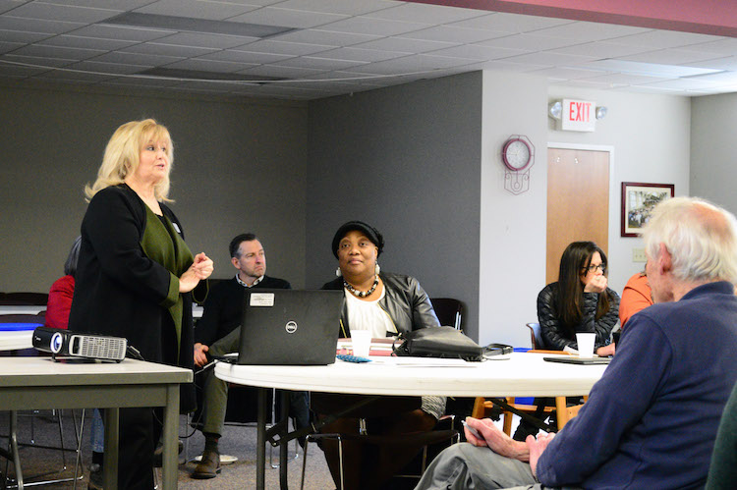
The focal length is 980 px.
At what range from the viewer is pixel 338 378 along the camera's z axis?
2619 millimetres

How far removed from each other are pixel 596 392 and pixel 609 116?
27.6ft

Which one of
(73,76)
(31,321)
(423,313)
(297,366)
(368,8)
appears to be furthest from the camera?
(73,76)

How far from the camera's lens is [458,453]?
2426 millimetres

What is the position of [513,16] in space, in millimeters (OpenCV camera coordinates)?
(968, -1529, 6520)

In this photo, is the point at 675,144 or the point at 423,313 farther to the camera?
the point at 675,144

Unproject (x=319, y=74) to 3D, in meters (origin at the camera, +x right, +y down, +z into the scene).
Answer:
(-0.45, -1.59, 9.10)

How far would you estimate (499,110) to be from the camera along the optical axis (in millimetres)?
8711

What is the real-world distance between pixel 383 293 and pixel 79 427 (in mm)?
3500

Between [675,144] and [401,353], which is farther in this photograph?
[675,144]

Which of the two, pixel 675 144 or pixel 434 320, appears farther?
pixel 675 144

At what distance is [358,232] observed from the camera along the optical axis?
426 cm

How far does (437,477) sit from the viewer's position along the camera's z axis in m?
2.42

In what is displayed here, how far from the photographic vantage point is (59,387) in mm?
2205

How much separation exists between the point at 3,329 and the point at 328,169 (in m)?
6.65

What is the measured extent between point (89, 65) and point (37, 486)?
5.06 m

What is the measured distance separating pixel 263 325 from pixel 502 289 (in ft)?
20.3

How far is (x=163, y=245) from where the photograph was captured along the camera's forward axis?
339 cm

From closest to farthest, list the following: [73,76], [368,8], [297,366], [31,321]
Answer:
[297,366] → [31,321] → [368,8] → [73,76]

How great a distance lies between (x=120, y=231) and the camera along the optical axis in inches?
125

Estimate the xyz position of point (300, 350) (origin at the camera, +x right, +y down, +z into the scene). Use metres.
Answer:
(-0.20, 0.30, 2.79)

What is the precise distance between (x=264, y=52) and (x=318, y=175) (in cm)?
317

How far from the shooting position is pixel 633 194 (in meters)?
10.2
